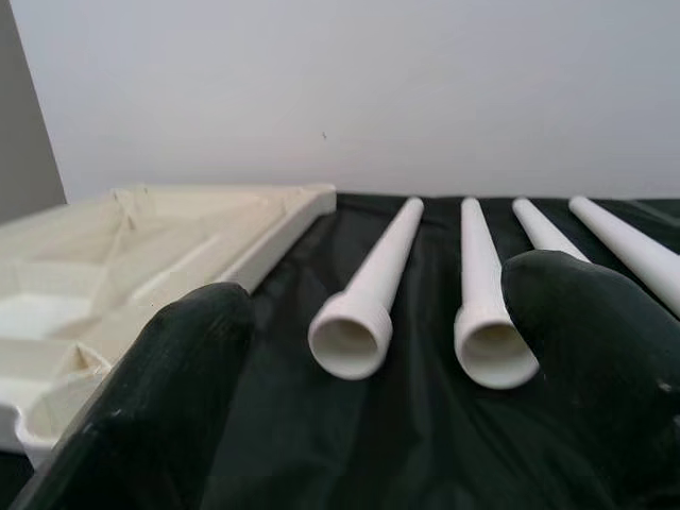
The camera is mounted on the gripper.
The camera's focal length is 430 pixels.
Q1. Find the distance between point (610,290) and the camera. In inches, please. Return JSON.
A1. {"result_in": 2.9}

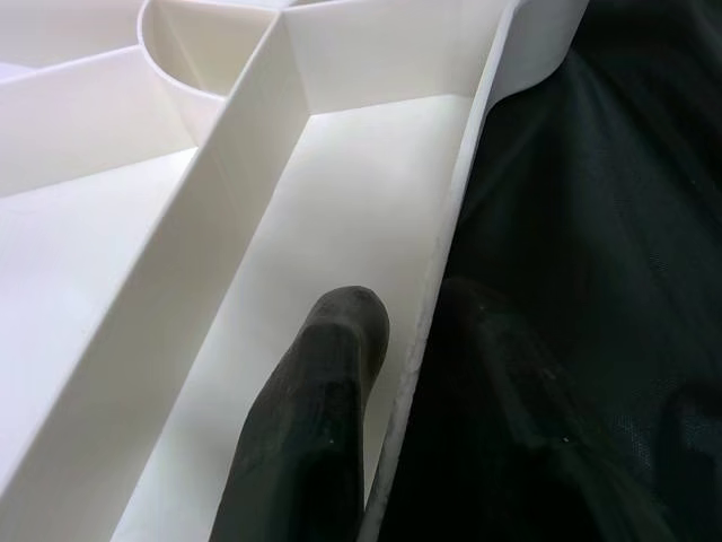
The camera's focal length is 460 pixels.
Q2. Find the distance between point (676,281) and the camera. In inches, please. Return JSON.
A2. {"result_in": 4.3}

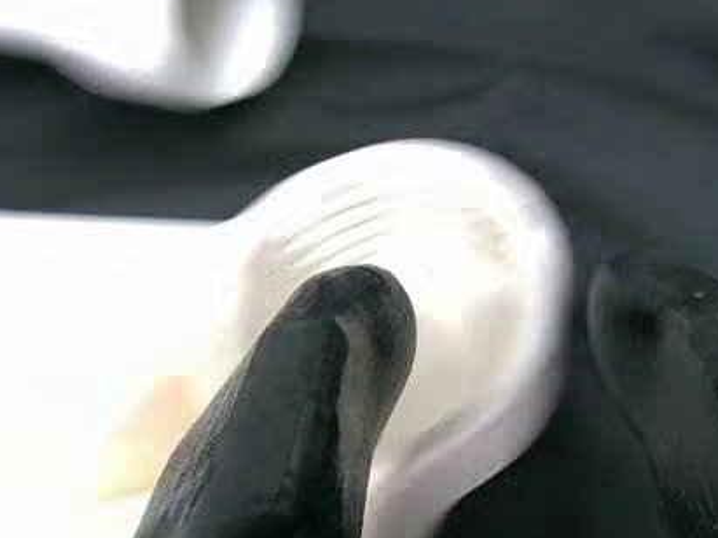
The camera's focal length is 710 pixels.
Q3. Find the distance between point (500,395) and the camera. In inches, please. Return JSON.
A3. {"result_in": 4.4}

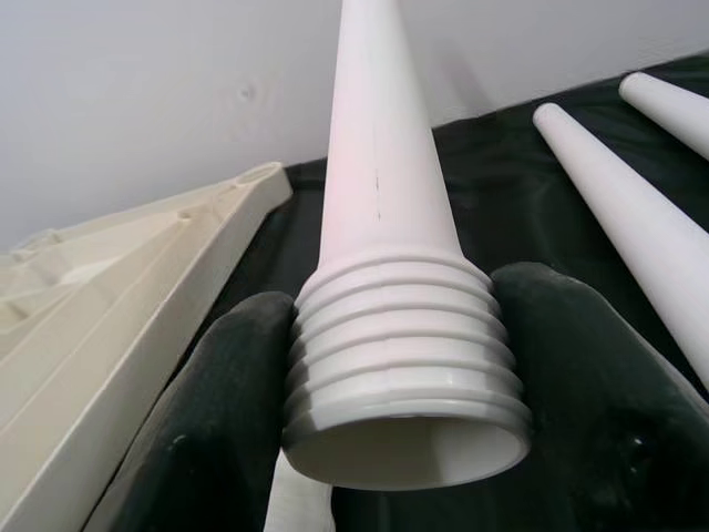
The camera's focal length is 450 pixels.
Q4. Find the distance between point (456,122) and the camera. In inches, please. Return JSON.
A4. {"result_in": 18.8}

